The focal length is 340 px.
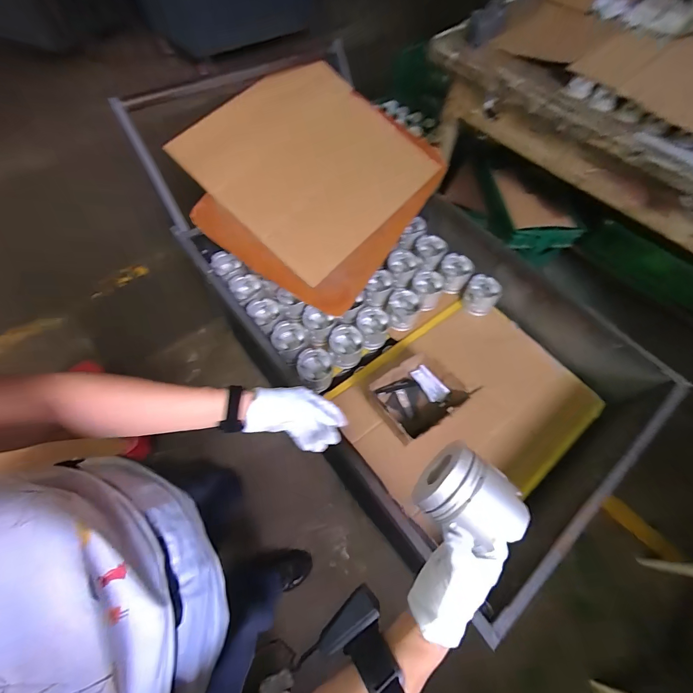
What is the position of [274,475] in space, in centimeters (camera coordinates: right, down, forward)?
(-28.1, 50.7, 133.3)

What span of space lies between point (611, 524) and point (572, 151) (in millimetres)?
1318

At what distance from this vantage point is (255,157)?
3.210 feet

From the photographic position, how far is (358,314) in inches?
36.77

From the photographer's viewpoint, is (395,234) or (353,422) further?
(395,234)

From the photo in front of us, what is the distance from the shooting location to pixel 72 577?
0.22m

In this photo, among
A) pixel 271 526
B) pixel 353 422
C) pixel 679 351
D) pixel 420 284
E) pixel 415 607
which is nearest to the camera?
pixel 415 607

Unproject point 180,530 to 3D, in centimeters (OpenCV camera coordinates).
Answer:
(-19.1, 21.1, 39.1)

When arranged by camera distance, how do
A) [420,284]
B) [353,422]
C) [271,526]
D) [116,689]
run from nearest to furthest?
[116,689] < [353,422] < [420,284] < [271,526]

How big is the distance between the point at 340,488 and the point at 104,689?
1110 mm

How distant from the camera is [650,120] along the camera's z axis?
1.01m

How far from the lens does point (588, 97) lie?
1.08 m

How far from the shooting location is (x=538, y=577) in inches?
22.38

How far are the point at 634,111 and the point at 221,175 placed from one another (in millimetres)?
1267

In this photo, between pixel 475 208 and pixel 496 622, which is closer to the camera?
pixel 496 622

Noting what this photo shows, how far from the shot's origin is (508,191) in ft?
4.94

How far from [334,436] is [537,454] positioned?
573 millimetres

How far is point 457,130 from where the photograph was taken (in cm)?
146.0

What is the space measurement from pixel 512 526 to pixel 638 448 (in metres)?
0.56

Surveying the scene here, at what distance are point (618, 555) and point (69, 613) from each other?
61.85 inches

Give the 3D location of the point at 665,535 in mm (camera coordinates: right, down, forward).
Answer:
(1056, 626, 1122)

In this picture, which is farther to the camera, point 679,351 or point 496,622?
point 679,351

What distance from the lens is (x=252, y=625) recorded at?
55.5cm
